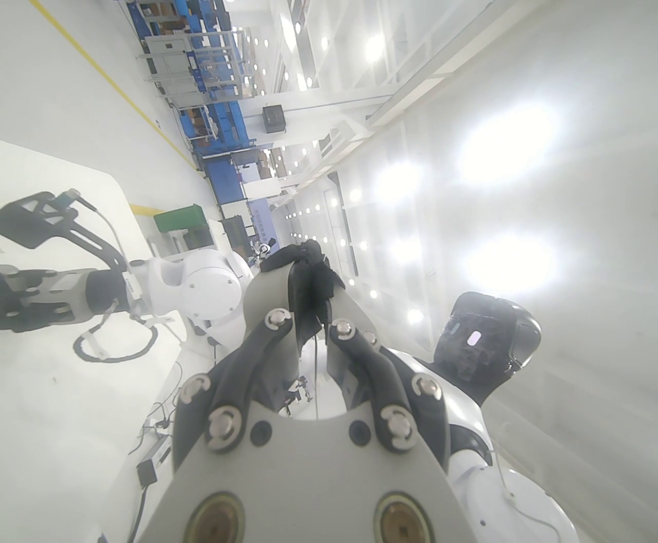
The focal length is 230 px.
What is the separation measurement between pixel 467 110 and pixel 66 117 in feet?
21.021

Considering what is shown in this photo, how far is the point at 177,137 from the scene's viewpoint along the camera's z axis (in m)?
4.499

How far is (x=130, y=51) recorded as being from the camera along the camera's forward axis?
3330mm

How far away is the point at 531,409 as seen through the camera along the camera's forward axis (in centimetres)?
513.5

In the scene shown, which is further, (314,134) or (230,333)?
(314,134)

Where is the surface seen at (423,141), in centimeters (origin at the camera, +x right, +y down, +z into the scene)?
(278.6, -333.1, 595.3)

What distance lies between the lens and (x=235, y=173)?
20.576 feet

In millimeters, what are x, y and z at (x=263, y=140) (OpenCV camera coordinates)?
(-1442, -3519, 6236)

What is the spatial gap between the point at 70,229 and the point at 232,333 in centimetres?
21.5

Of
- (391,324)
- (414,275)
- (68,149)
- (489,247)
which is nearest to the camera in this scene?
(68,149)

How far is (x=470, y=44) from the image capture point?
14.152 feet

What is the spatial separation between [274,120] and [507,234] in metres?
6.102

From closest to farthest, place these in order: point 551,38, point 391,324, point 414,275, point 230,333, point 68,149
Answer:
point 230,333
point 68,149
point 551,38
point 414,275
point 391,324

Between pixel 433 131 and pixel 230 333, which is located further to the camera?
pixel 433 131

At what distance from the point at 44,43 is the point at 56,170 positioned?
7.060 feet

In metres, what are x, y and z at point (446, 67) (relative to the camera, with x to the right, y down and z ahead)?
(2.752, -4.266, 4.837)

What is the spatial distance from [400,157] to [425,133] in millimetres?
897

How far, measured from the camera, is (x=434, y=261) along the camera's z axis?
20.825ft

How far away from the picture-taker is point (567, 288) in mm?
4111

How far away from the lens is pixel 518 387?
5.238m

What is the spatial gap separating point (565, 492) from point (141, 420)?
8502 millimetres

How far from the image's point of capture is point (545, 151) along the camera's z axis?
3.958 metres
